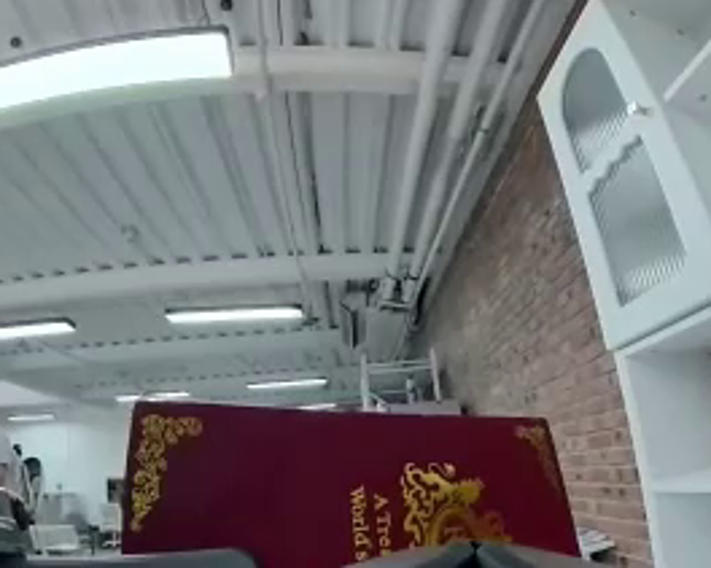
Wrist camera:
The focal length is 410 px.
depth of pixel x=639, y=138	55 centimetres
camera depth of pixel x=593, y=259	68 centimetres
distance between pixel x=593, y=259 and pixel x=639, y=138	24 centimetres
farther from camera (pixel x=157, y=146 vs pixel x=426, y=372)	Pixel x=426, y=372
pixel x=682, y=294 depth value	45 centimetres
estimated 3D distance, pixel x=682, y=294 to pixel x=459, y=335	238 centimetres
